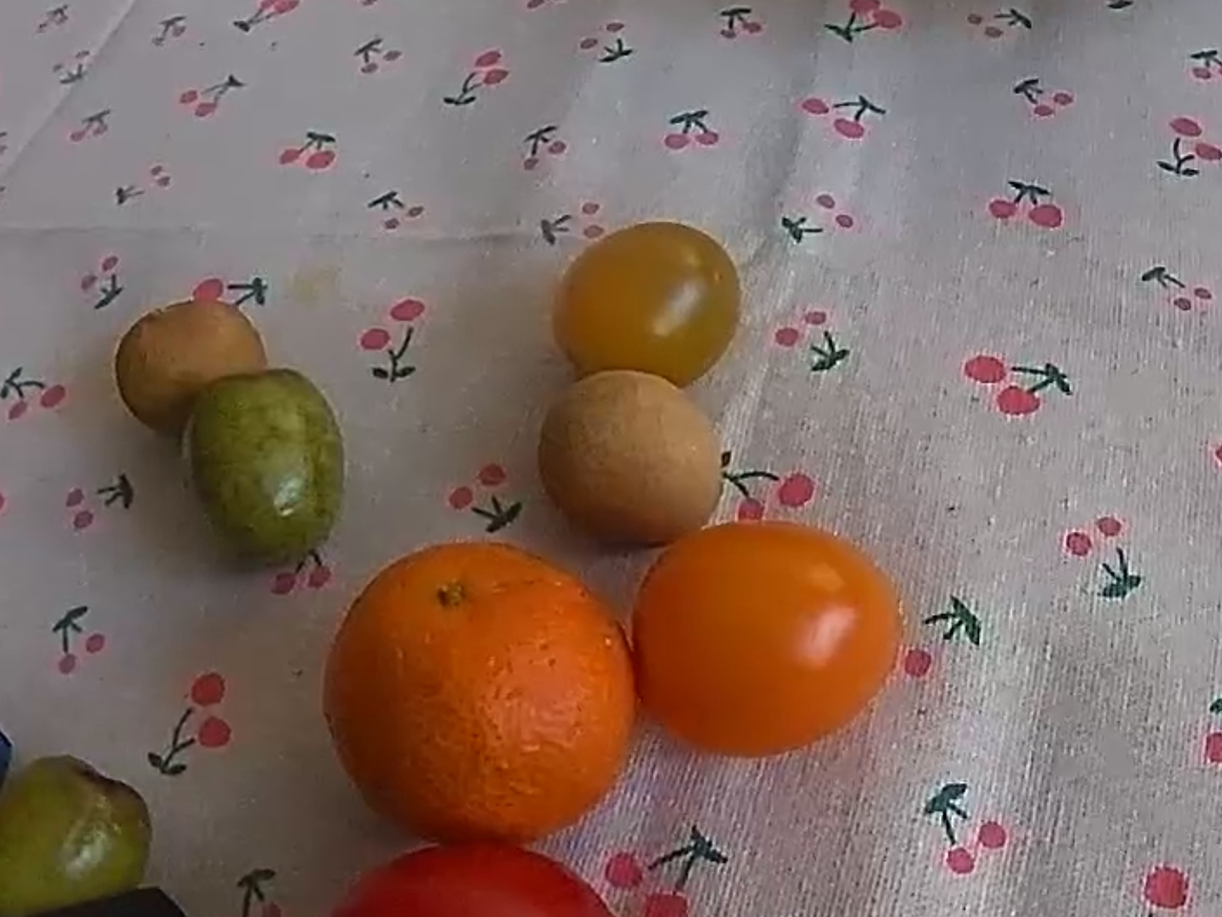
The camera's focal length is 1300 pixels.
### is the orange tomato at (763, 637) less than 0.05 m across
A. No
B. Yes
B

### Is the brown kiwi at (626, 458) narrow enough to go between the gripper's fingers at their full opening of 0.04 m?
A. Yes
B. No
A

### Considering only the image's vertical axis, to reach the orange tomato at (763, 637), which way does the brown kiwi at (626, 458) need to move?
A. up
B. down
B

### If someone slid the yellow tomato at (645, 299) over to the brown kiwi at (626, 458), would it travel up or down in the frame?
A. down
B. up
A

